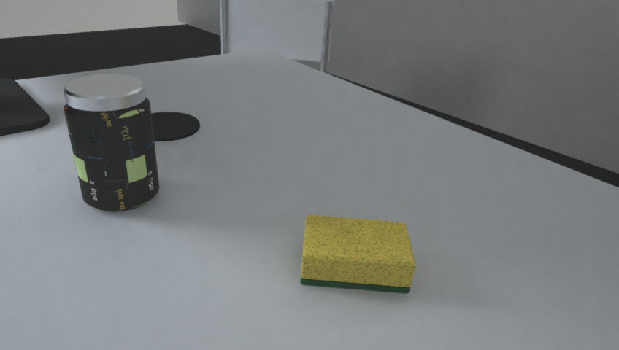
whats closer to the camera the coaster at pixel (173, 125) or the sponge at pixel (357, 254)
Going with the sponge.
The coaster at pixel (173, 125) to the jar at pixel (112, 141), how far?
roughly 22.6cm
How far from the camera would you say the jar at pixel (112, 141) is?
I'd estimate 40.0cm.
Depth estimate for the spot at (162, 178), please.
Approximately 50.5cm.
